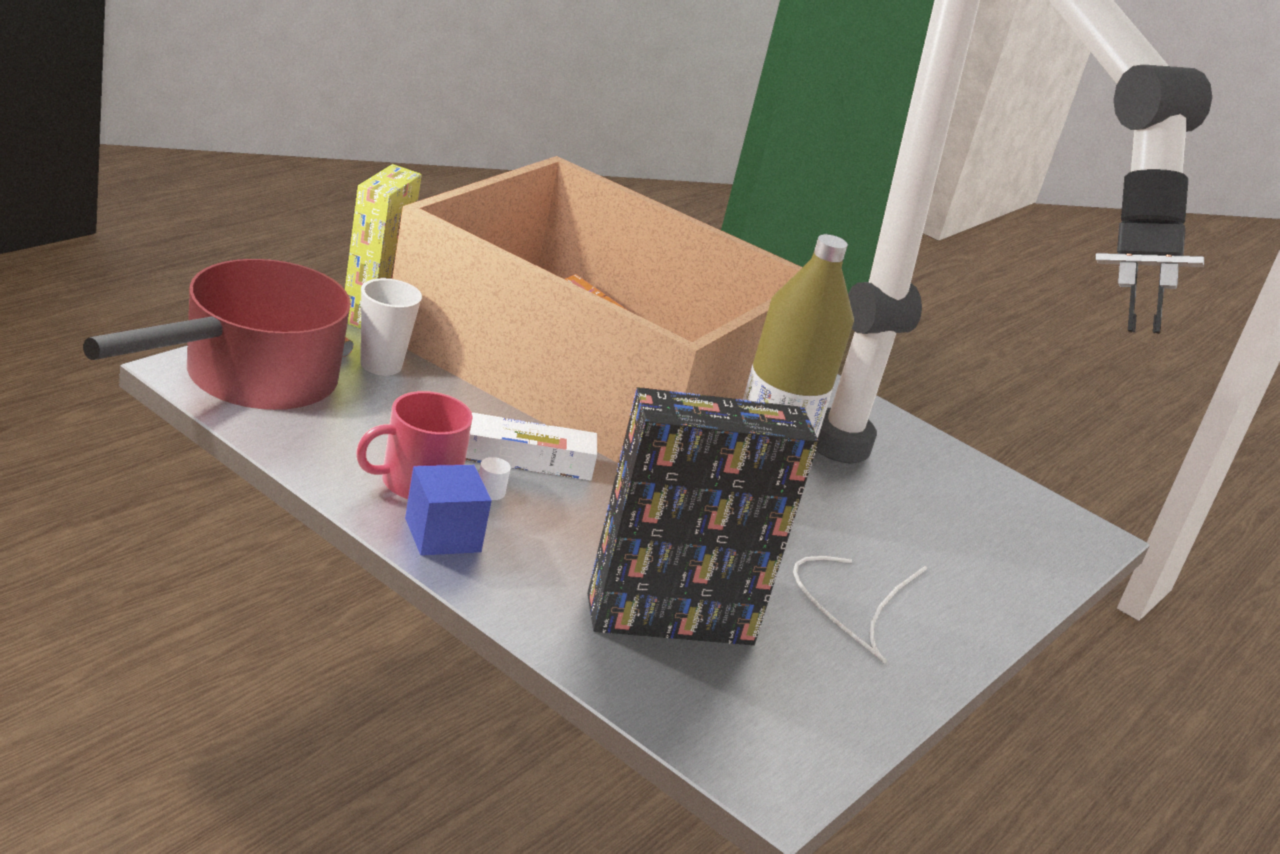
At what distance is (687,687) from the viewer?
1.42 meters

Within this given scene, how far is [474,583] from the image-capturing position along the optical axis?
1.49 m

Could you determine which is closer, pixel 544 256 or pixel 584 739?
pixel 544 256

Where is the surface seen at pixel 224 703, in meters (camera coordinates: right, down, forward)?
(-0.598, 0.398, 2.256)

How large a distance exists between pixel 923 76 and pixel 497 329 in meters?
0.54

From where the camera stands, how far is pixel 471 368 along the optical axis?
180.3 cm

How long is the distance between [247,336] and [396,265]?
9.65 inches

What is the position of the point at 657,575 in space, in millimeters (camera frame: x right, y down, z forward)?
(16, 136, 1438)

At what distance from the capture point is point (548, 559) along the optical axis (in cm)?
154.8

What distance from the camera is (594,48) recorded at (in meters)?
4.11

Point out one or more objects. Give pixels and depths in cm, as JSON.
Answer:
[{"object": "box", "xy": [533, 446], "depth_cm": 166.2}]

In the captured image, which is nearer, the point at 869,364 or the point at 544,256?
the point at 869,364

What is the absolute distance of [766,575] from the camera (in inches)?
57.24

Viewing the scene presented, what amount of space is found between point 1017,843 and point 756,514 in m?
1.18

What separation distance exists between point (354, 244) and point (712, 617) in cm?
65.8

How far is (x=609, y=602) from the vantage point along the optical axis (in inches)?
56.97

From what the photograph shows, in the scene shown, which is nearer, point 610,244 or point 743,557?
point 743,557

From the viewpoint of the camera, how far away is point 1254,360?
2674 mm
